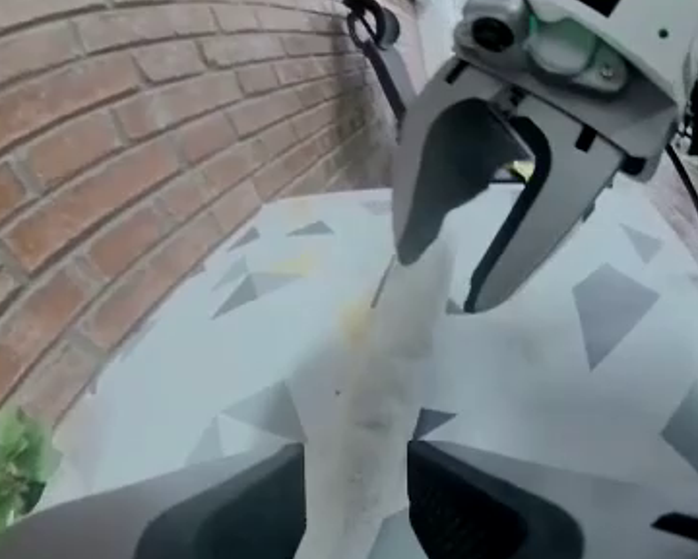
Q1. Tell me if the spot at (369,295) is farther away than the spot at (379,177).
A1. No.

Q2. Which one is more in the foreground, the spot at (253,158) or the spot at (569,82)?
A2. The spot at (569,82).

Q3. Find the distance between the spot at (181,98) and the camera.
A3. 34.9 centimetres.

Q4. So how far is the spot at (429,198) from the spot at (253,158)?
A4. 43.8 centimetres.

Q5. Please give distance of the spot at (369,295) from the spot at (569,82).
A5. 21.7 centimetres.

Q6. How far is the spot at (429,198) from me, looking through this camera?
A6. 15.5 centimetres.

Q7. What distance separates the spot at (379,177) from the spot at (220,358)?
A7. 99.9 centimetres.

